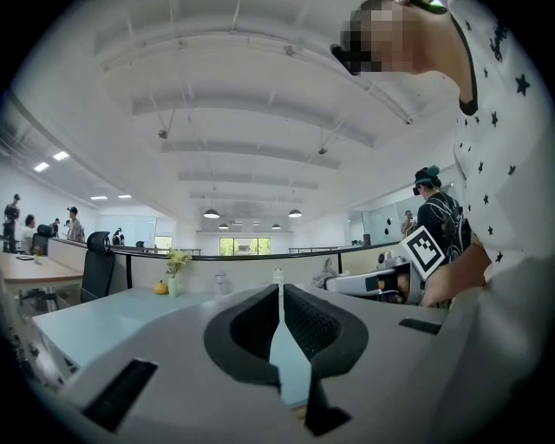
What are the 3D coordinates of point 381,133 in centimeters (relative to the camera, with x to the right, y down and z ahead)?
(263.5, -223.0, 247.5)

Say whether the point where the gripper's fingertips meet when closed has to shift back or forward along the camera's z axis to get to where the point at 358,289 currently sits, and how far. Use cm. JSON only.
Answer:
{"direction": "forward", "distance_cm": 4.7}

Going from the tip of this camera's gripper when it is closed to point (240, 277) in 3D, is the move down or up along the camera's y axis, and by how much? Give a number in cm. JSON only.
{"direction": "down", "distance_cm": 35.4}

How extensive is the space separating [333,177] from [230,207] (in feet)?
16.041

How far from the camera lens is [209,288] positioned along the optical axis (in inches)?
31.52

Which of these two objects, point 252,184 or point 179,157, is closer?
point 179,157

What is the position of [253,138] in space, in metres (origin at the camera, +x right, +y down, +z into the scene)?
(-0.635, -2.117, 3.007)

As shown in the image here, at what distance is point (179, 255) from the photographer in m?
0.700

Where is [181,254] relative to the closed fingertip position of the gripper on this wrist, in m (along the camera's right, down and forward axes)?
(-0.623, 0.163, 0.599)

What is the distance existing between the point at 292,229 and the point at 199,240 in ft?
15.587

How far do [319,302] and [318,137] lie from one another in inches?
147.90

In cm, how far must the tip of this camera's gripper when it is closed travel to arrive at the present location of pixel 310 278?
103.3

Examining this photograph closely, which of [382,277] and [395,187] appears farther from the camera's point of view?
[395,187]

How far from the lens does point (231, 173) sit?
447.9 cm

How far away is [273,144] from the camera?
10.721 ft

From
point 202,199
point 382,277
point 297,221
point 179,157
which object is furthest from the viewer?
point 297,221

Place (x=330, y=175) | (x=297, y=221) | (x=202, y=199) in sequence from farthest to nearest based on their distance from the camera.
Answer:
(x=297, y=221) > (x=202, y=199) > (x=330, y=175)

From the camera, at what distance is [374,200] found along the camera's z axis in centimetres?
318.0

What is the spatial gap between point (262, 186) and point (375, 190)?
3874mm

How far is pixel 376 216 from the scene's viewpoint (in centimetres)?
447.1

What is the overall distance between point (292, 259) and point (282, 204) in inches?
215.25

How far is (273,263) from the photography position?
3.176 ft

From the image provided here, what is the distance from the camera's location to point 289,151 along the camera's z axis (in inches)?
139.83

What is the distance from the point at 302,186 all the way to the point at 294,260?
4.544 meters

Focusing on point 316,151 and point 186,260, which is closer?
point 186,260

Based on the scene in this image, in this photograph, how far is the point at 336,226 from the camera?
4.502m

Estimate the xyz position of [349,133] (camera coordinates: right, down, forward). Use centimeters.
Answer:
(168.5, -204.9, 253.1)
